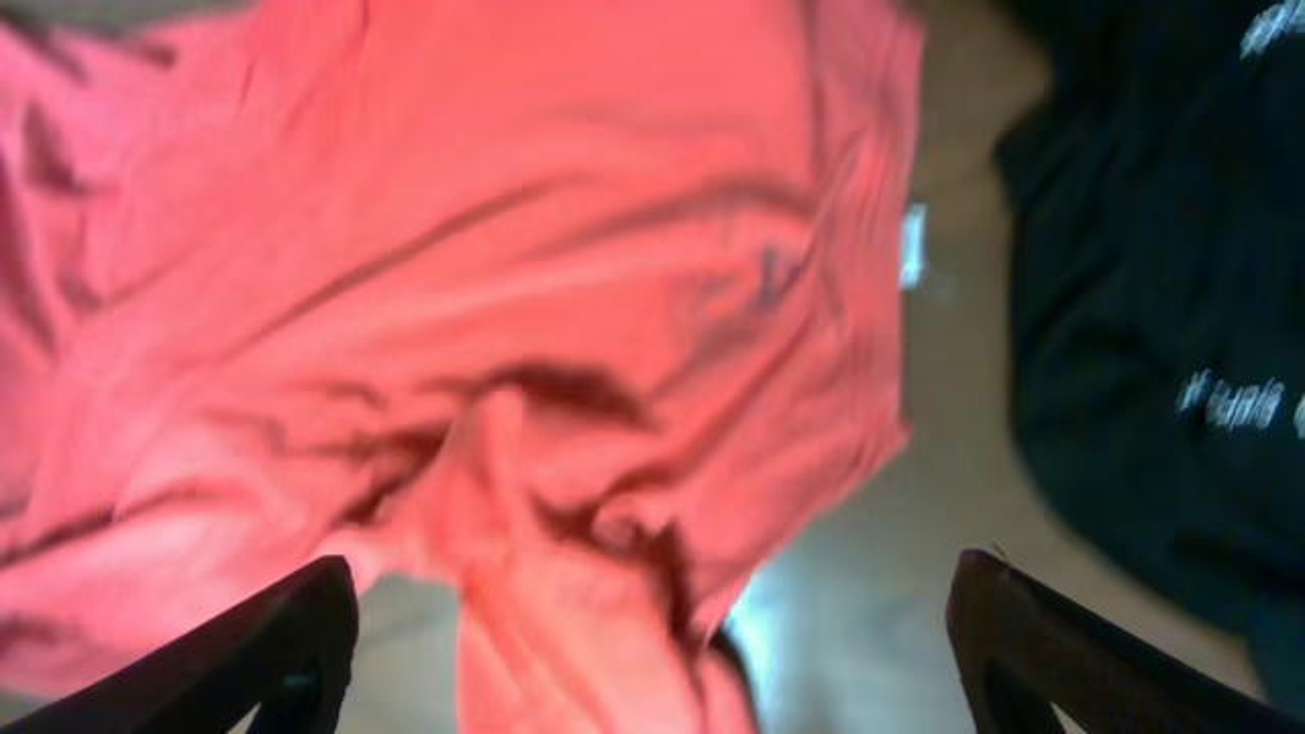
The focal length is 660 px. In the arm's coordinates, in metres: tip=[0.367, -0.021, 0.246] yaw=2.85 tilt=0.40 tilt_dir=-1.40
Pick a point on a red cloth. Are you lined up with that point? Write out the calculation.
Red cloth: pixel (451, 319)
Going straight down, the gripper lands at: (739, 395)
Offset right in the image ≈ -0.161 m
Offset up in the image ≈ 0.038 m
Image right, in the arm's axes = (cos(yaw), sin(yaw)) = (cos(2.85), sin(2.85)) = (-0.958, 0.287)
Image up, in the arm's axes = (-sin(yaw), cos(yaw)) = (-0.287, -0.958)
Move = offset right × image right + offset up × image up = -0.161 × (-0.958, 0.287) + 0.038 × (-0.287, -0.958) = (0.143, -0.083) m
Goal = tip + move = (0.367, -0.021) + (0.143, -0.083) = (0.510, -0.104) m
Distance to move = √(0.143² + (-0.083)²) = 0.165 m
Lined up (within 0.02 m)? 0.165 ≥ 0.02, so no
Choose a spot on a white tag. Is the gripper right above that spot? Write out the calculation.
White tag: pixel (912, 225)
Going straight down, the gripper lands at: (739, 395)
Offset right in the image ≈ 0.083 m
Offset up in the image ≈ 0.086 m
Image right, in the arm's axes = (cos(yaw), sin(yaw)) = (cos(2.85), sin(2.85)) = (-0.958, 0.287)
Image up, in the arm's axes = (-sin(yaw), cos(yaw)) = (-0.287, -0.958)
Move = offset right × image right + offset up × image up = 0.083 × (-0.958, 0.287) + 0.086 × (-0.287, -0.958) = (-0.104, -0.059) m
Goal = tip + move = (0.367, -0.021) + (-0.104, -0.059) = (0.263, -0.080) m
Distance to move = √((-0.104)² + (-0.059)²) = 0.120 m
Lined up (within 0.02 m)? 0.120 ≥ 0.02, so no
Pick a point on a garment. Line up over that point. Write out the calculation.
Garment: pixel (1153, 162)
Going straight down, the gripper lands at: (739, 395)
Offset right in the image ≈ 0.173 m
Offset up in the image ≈ 0.108 m
Image right, in the arm's axes = (cos(yaw), sin(yaw)) = (cos(2.85), sin(2.85)) = (-0.958, 0.287)
Image up, in the arm's axes = (-sin(yaw), cos(yaw)) = (-0.287, -0.958)
Move = offset right × image right + offset up × image up = 0.173 × (-0.958, 0.287) + 0.108 × (-0.287, -0.958) = (-0.197, -0.054) m
Goal = tip + move = (0.367, -0.021) + (-0.197, -0.054) = (0.170, -0.075) m
Distance to move = √((-0.197)² + (-0.054)²) = 0.204 m
Lined up to begin with (within 0.02 m)? 0.204 ≥ 0.02, so no
